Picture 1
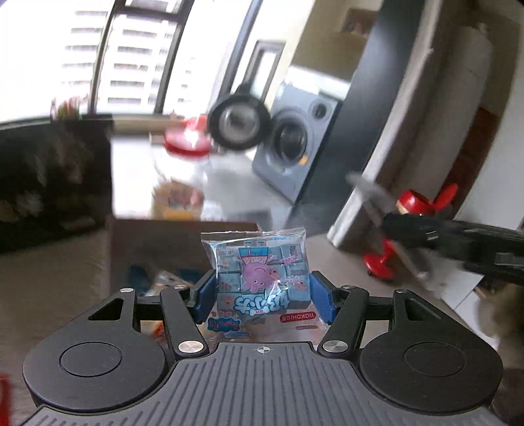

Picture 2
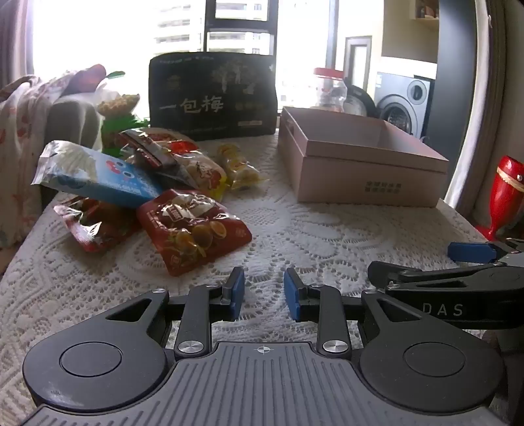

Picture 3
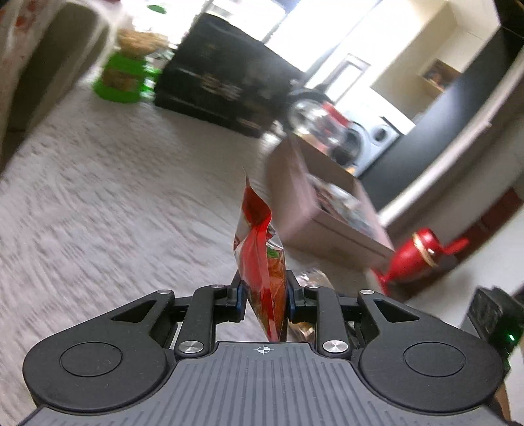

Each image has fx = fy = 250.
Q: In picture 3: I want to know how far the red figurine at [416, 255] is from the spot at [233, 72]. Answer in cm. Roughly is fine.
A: 144
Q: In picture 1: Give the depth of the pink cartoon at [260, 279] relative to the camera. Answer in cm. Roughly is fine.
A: 14
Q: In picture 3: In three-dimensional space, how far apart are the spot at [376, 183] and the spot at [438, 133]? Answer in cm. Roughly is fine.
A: 59
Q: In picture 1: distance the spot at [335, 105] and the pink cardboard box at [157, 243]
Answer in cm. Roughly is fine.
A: 147
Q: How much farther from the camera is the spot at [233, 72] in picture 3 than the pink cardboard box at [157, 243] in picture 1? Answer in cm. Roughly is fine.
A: 7
